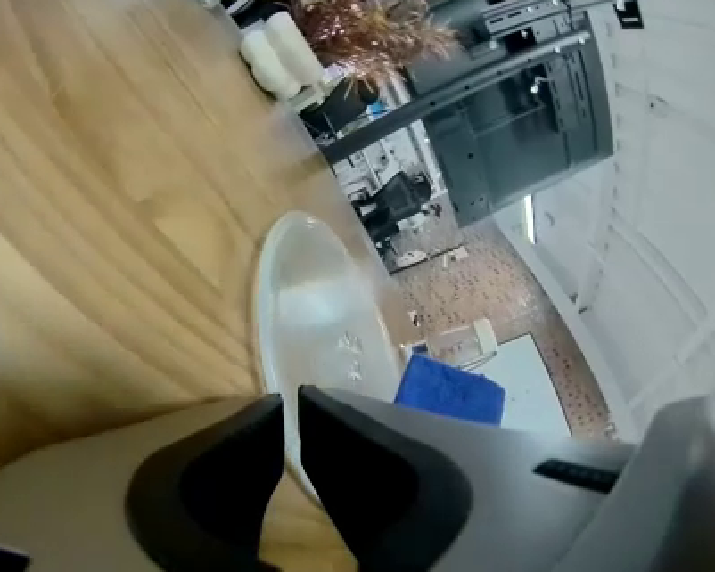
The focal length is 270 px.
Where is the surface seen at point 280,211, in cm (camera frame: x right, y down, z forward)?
(-6.1, -6.1, 20.6)

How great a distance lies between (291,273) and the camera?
0.561 feet

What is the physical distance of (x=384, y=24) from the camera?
24.2 cm

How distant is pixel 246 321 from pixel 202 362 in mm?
36

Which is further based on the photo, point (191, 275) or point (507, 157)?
point (507, 157)

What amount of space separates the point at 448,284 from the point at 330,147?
429.6 cm

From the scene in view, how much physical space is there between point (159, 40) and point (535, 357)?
12.518ft

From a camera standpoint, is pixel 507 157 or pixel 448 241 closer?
pixel 507 157

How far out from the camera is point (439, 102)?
0.552 metres

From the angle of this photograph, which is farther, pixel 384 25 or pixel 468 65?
pixel 468 65

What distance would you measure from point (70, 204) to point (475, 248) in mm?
5136

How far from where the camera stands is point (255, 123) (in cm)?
21.9

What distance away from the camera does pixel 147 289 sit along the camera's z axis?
2.96 inches

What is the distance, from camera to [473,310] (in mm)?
4270

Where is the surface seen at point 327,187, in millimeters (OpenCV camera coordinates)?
(-42, -148, 390)

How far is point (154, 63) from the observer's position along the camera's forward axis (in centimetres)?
10.1

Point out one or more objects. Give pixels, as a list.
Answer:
- glass plate (320, 298)

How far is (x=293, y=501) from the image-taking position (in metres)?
0.106
